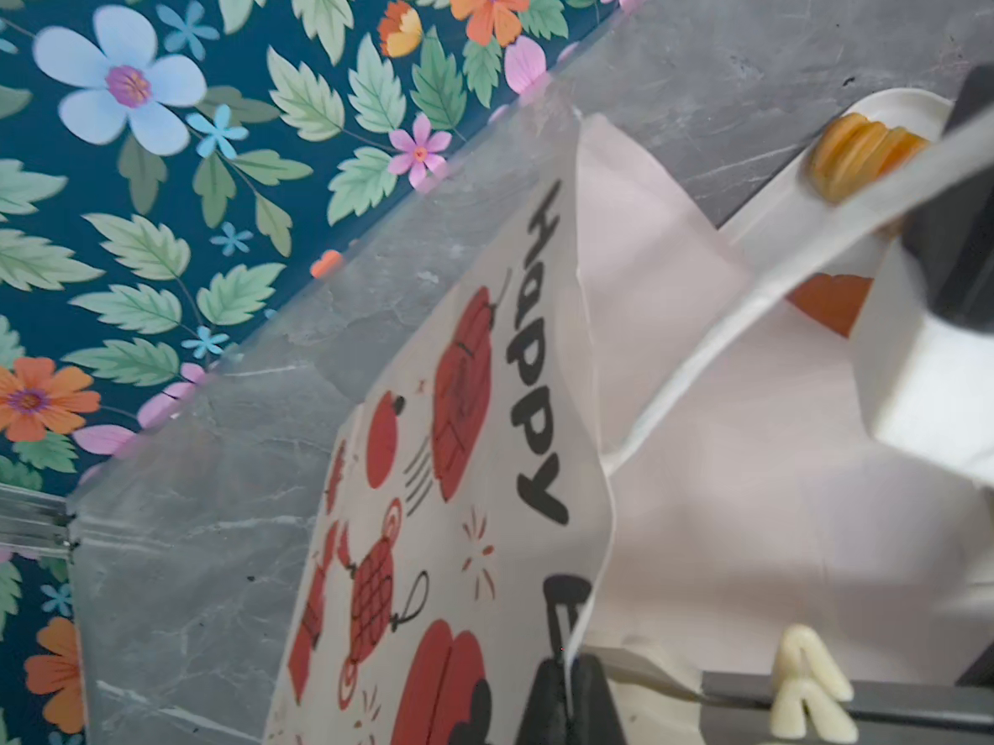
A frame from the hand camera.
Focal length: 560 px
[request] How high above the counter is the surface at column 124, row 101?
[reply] It's 0.170 meters up.
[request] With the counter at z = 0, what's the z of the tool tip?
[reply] The drop is 0.228 meters.
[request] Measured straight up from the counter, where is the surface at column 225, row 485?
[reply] Its height is 0.000 meters.
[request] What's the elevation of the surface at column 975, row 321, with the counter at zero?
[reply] Its height is 0.257 meters.
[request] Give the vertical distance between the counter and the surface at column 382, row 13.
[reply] It's 0.107 meters up.
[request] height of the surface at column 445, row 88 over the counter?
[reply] It's 0.033 meters up.
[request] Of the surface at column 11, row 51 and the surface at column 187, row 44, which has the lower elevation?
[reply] The surface at column 187, row 44 is lower.
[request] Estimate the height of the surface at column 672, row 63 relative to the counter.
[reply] Its height is 0.000 meters.
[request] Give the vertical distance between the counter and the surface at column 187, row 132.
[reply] Its height is 0.133 meters.
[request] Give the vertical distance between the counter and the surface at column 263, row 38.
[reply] Its height is 0.145 meters.
